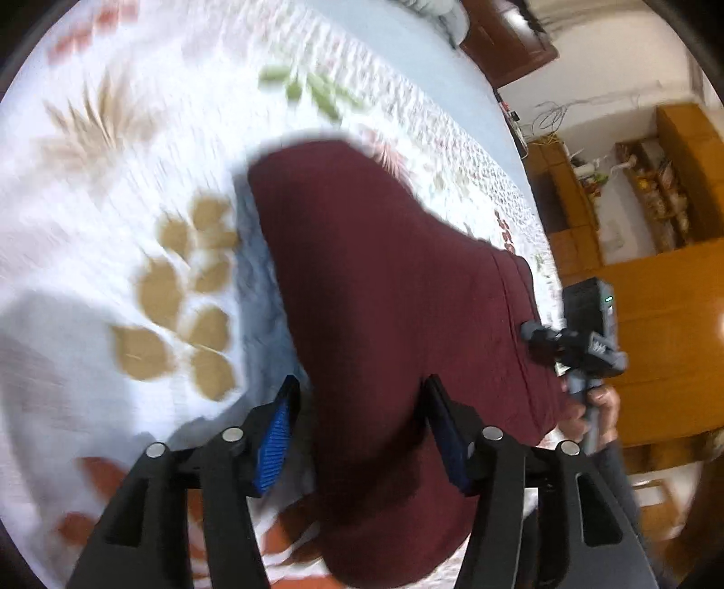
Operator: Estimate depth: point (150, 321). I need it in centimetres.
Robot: about 8.5 cm
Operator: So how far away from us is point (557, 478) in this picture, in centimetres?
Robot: about 5.3 cm
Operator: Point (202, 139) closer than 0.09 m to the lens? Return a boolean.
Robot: false
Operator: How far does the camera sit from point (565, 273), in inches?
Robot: about 57.4 in
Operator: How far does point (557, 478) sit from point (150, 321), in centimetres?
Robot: about 14.9 cm
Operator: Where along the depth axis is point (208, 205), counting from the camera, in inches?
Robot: about 4.5 in
